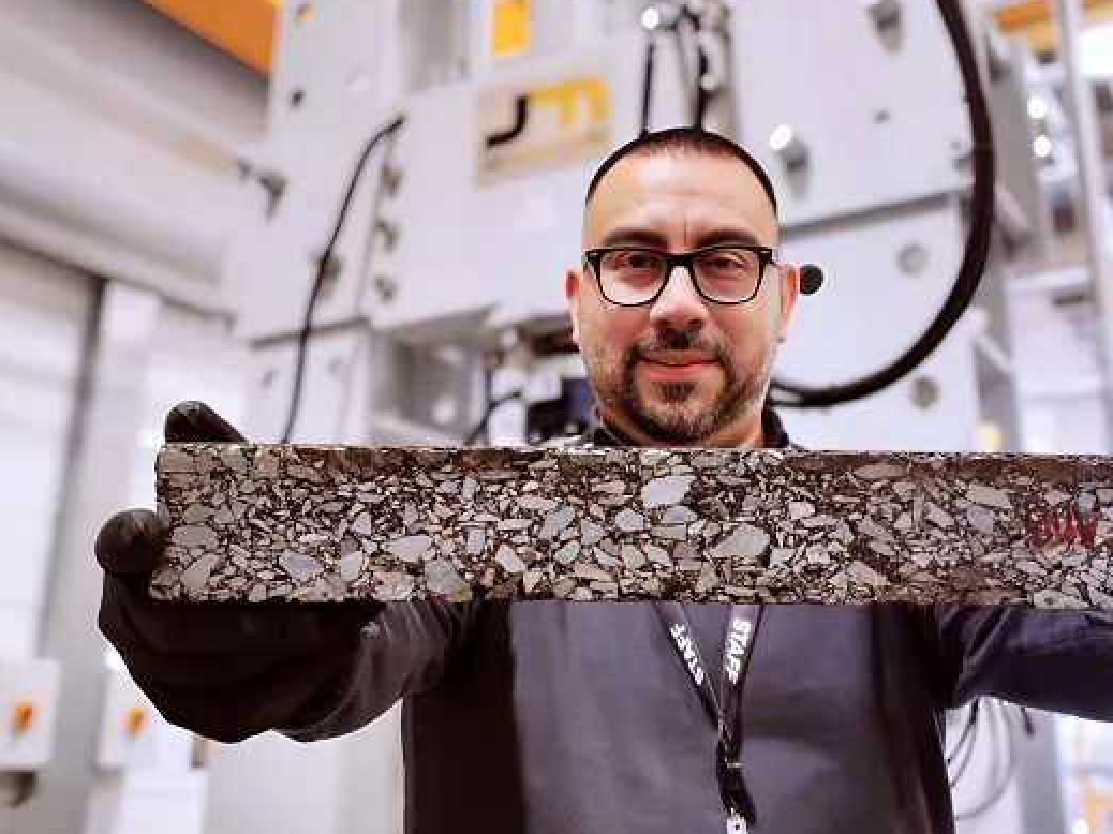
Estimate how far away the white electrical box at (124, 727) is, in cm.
238.1
